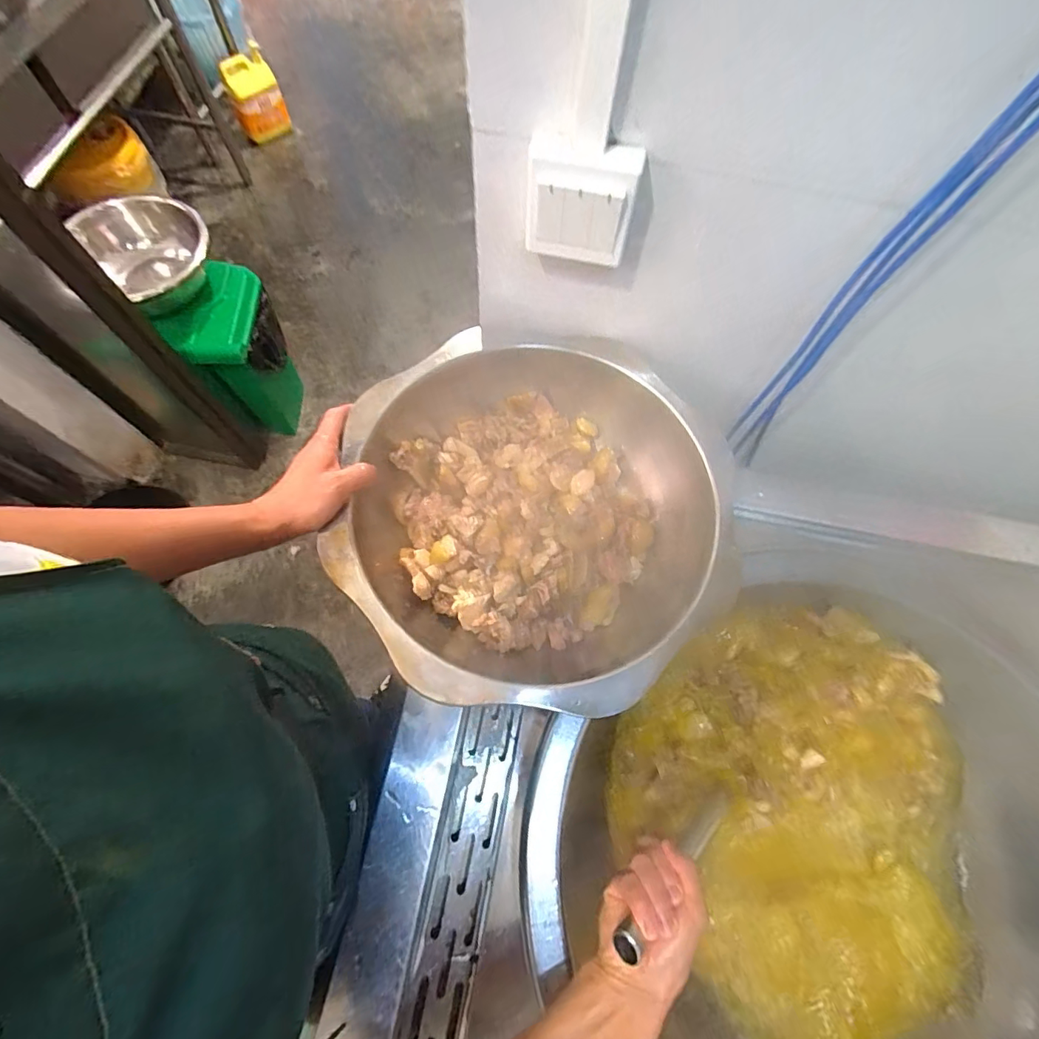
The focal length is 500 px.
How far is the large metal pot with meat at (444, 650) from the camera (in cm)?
50.9
